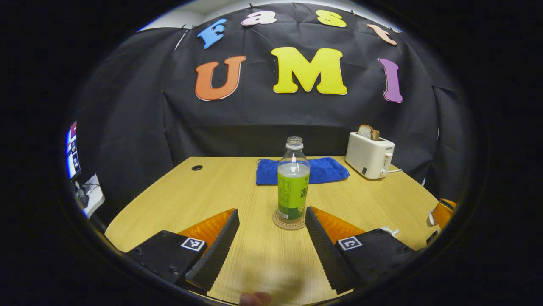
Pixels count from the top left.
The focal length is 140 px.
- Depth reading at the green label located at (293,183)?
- around 211 mm
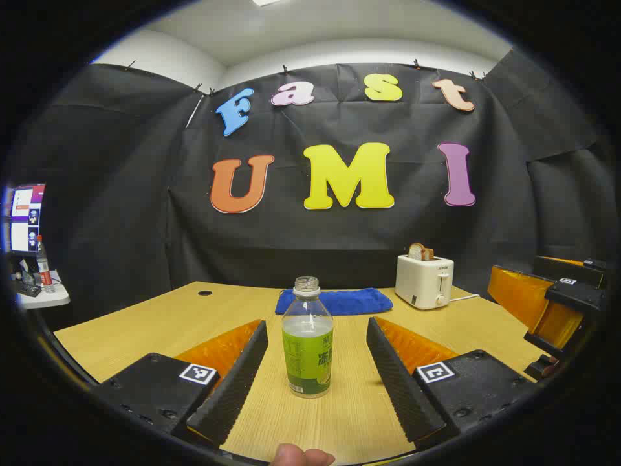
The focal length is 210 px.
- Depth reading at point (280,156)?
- around 809 mm
